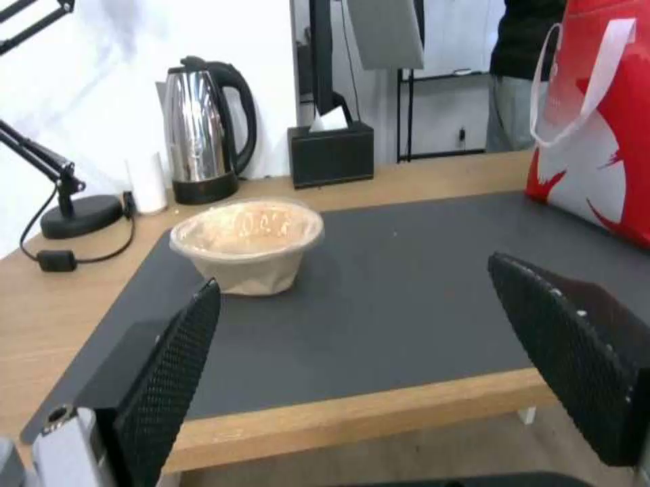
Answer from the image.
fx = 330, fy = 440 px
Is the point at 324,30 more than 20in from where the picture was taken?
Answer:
yes
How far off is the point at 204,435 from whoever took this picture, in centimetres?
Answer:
roughly 26.5cm
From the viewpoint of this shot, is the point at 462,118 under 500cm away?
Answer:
yes
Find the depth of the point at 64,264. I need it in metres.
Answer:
roughly 0.510m
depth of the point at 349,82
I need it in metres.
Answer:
roughly 2.829m
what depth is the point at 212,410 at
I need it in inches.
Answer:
roughly 11.3in
